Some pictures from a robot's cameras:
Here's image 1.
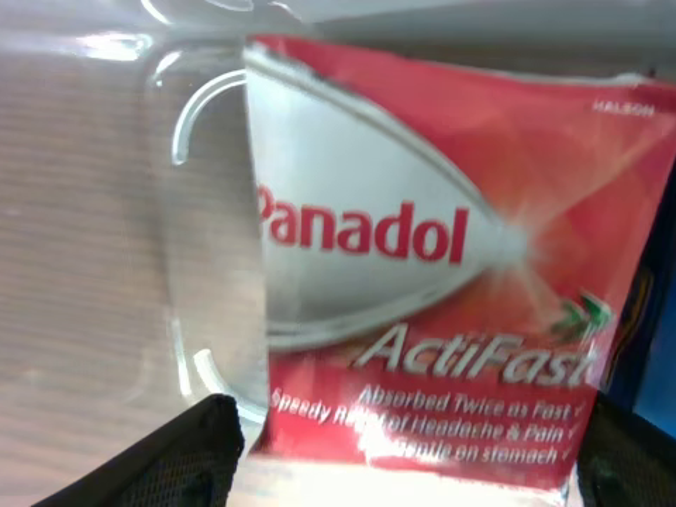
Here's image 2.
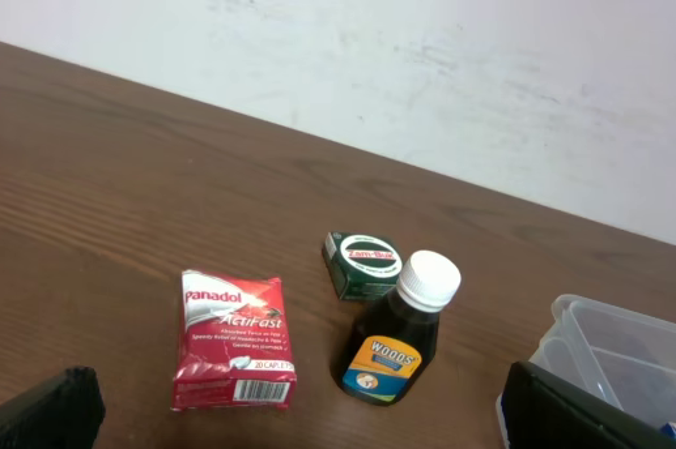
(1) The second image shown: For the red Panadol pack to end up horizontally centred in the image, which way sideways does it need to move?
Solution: Right.
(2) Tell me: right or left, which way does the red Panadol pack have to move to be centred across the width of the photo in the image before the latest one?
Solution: Left.
